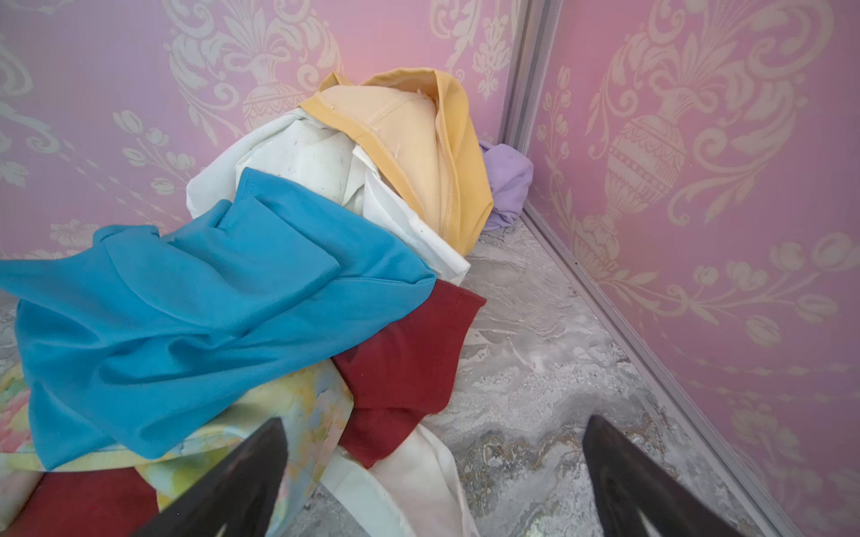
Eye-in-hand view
the plain mustard-yellow soft cloth at (401, 114) distance to camera: 26.9 centimeters
sideways offset of the lavender cloth at (509, 164) from fingertips: Right by 10.5 centimeters
left or right the plain mustard-yellow soft cloth at (401, 114): Left
